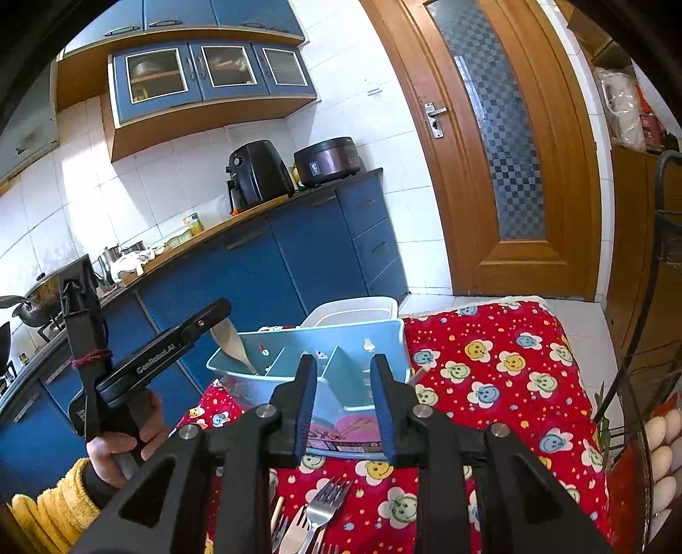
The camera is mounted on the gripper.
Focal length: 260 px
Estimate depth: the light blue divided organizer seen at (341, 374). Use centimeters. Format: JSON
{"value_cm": 22.7}
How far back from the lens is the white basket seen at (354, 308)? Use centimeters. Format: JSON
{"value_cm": 38.1}
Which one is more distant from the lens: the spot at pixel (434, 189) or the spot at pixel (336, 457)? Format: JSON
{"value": "spot at pixel (434, 189)"}
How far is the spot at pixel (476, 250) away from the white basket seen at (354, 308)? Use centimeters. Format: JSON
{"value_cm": 108.4}
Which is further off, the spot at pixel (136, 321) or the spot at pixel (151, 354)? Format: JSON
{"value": "spot at pixel (136, 321)"}
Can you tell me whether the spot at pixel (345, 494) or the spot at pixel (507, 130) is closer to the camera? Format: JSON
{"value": "spot at pixel (345, 494)"}
